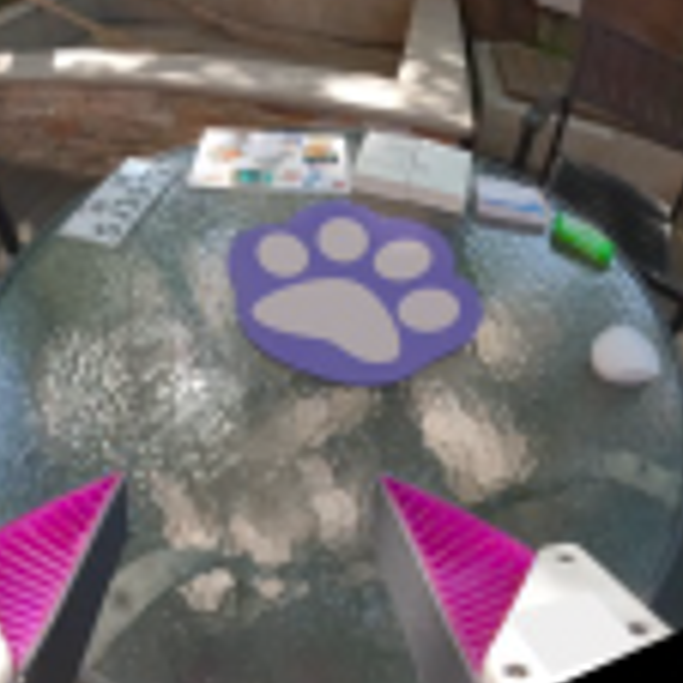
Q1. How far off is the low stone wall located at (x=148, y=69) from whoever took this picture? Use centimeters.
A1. 152.5 cm

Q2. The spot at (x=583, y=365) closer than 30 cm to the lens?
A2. Nope

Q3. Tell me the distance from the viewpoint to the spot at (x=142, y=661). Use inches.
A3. 11.9 in

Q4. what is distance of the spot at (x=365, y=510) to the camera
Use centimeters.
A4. 40.6 cm

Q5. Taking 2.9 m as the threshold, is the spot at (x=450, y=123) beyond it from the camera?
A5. Nope

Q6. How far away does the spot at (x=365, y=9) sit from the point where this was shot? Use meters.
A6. 2.821 m

